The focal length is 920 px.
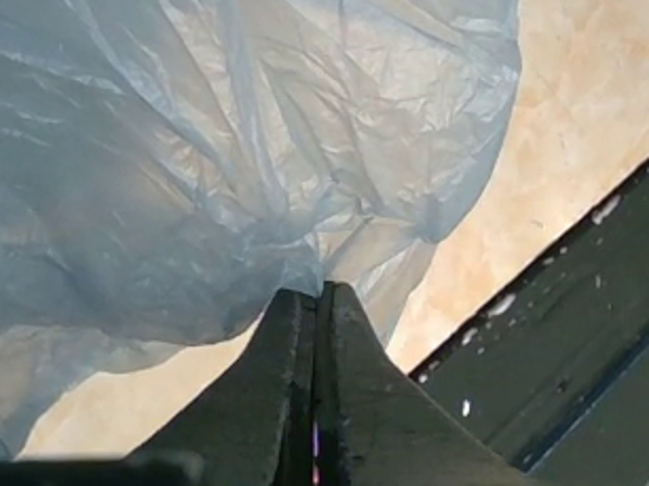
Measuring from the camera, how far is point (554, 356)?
1.176 feet

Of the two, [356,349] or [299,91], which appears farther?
[299,91]

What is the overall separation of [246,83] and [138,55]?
0.058 ft

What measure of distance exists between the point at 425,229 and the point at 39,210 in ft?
0.22

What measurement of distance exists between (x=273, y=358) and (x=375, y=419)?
0.070ft

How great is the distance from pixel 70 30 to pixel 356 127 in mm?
49

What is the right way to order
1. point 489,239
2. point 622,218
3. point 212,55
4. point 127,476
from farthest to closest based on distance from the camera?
point 622,218
point 489,239
point 212,55
point 127,476

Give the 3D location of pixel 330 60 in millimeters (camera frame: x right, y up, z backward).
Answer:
(1, 31, -151)

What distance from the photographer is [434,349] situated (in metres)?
0.33

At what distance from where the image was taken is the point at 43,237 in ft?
0.50

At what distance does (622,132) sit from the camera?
0.36 meters

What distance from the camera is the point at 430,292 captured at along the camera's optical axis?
0.32 metres

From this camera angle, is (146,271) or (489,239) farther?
(489,239)

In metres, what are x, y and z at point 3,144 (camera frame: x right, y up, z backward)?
(-0.053, 0.016, -0.148)

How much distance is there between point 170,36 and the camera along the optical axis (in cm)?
14.5

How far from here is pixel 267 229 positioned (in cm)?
15.0

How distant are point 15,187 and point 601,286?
27.2 cm

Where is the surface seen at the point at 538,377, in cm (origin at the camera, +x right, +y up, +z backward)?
(8.2, -5.1, -35.5)

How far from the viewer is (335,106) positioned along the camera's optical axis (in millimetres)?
152

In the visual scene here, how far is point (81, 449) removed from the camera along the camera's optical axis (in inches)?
10.35

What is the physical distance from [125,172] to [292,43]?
3.4 cm

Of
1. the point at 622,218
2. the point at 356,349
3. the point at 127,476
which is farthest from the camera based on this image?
the point at 622,218

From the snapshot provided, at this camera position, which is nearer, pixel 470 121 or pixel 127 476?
pixel 127 476
